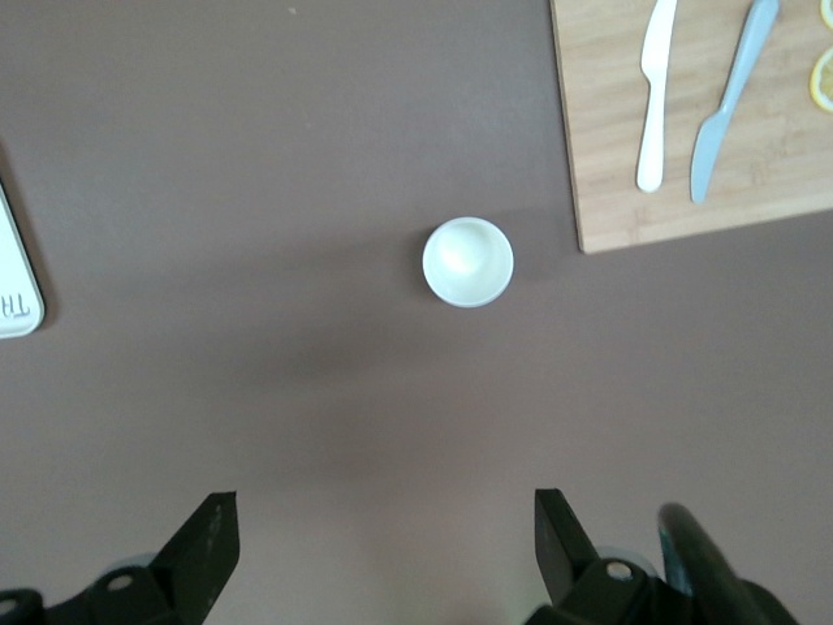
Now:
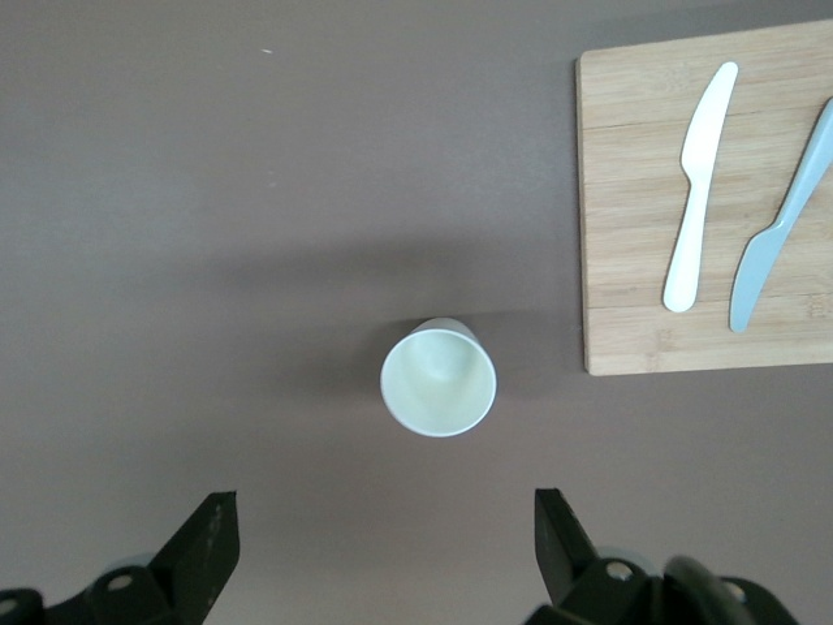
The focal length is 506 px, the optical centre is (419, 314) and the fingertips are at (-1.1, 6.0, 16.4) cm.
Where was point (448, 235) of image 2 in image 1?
[458, 151]
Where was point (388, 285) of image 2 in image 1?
[413, 199]
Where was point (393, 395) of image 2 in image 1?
[432, 276]
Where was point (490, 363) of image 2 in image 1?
[507, 240]
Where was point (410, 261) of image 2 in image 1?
[430, 176]
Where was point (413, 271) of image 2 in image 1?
[433, 185]
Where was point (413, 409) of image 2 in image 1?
[448, 287]
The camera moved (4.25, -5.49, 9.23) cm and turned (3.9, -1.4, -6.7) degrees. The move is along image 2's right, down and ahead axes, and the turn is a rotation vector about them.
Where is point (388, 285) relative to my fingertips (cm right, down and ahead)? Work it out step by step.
In image 1: (413, 199)
Lens distortion: small
Without the rotation = (413, 199) rotated by (-3.9, 1.4, 6.7) degrees = (437, 235)
Shift in y = 235 − 285 = -50 px
Pixels from centre = 235 − 314 = -79 px
Depth = (focal length × move down − pixels from centre × move ahead) ÷ shift = (506 × (-5.49) − (-79) × 9.23) ÷ (-50) = (-2777.94 − (-729.17)) ÷ (-50) = -2048.77 ÷ (-50) = 41.0 cm
Right of the camera = (x − centre x) × depth ÷ focal length = (388 − 419) × 41.0 ÷ 506 = -2.5 cm
Down from the camera = (y − centre y) × depth ÷ focal length = (285 − 314) × 41.0 ÷ 506 = -2.3 cm
From the fingertips = (right, down, depth) − fingertips = (-2.5, -2.3, 41.0) − (-1.1, 6.0, 16.4) = (-1.4, -8.3, 24.6) cm
Between the fingers? no
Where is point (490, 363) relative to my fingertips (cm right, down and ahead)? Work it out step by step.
In image 1: (507, 240)
Lens distortion: small
Without the rotation = (507, 240) rotated by (-3.9, 1.4, 6.7) degrees = (525, 286)
Shift in y = 286 − 363 = -77 px
Pixels from centre = 286 − 314 = -28 px
Depth = (focal length × move down − pixels from centre × move ahead) ÷ shift = (506 × (-5.49) − (-28) × 9.23) ÷ (-77) = (-2777.94 − (-258.44)) ÷ (-77) = -2519.5 ÷ (-77) = 32.7 cm
Right of the camera = (x − centre x) × depth ÷ focal length = (490 − 419) × 32.7 ÷ 506 = 4.6 cm
Down from the camera = (y − centre y) × depth ÷ focal length = (363 − 314) × 32.7 ÷ 506 = 3.2 cm
From the fingertips = (right, down, depth) − fingertips = (4.6, 3.2, 32.7) − (-1.1, 6.0, 16.4) = (5.7, -2.8, 16.3) cm
Between the fingers? no
